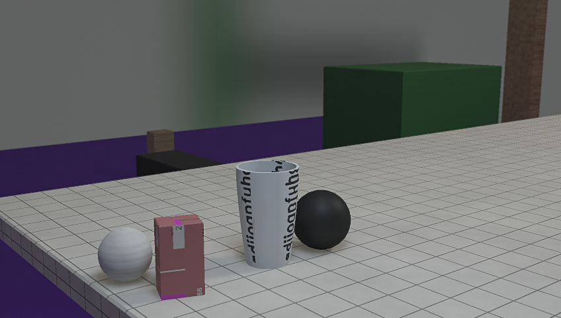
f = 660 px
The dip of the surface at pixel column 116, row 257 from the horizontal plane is 77 degrees.
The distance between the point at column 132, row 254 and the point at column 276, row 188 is 13 cm.
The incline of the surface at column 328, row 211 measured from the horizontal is 60 degrees.
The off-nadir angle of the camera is 79 degrees.
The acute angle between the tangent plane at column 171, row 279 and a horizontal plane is 90 degrees.
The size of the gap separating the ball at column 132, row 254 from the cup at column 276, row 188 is 8 cm.
